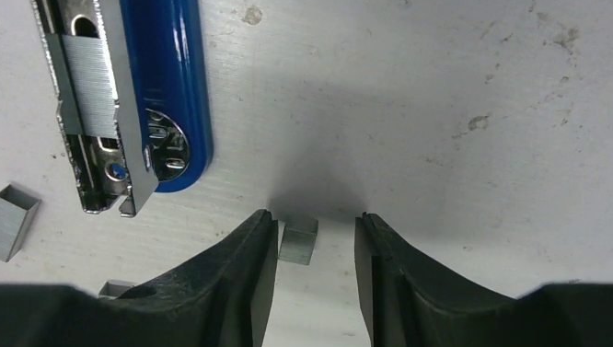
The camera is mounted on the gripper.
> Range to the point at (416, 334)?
6.1 centimetres
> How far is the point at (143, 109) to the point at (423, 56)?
8.2 centimetres
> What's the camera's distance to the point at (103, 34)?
9.2 centimetres
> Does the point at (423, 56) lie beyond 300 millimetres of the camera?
no
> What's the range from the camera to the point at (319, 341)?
20.0 centimetres
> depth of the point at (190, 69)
11.9 centimetres
